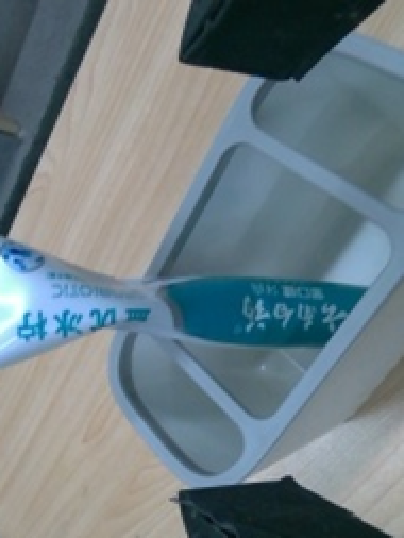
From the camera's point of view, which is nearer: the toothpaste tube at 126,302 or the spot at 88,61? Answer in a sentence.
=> The toothpaste tube at 126,302 is the nearer one.
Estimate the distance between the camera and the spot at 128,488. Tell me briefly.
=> Roughly 0.342 m from the viewpoint.
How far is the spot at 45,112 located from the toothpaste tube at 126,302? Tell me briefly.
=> About 1.399 m apart.
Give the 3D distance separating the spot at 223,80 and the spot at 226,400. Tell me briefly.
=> Around 0.217 m.
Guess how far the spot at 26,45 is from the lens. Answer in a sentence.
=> Its depth is about 1.478 m.
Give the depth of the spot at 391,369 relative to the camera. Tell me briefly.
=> Around 0.241 m.
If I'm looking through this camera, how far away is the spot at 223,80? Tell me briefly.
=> Roughly 0.318 m from the viewpoint.
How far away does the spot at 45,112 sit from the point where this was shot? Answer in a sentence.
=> Its depth is about 1.412 m.
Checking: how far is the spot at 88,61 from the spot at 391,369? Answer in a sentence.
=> It's about 0.307 m.
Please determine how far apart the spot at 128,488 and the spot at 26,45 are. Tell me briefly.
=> Looks like 1.454 m.
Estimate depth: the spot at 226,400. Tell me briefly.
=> Roughly 0.170 m from the viewpoint.
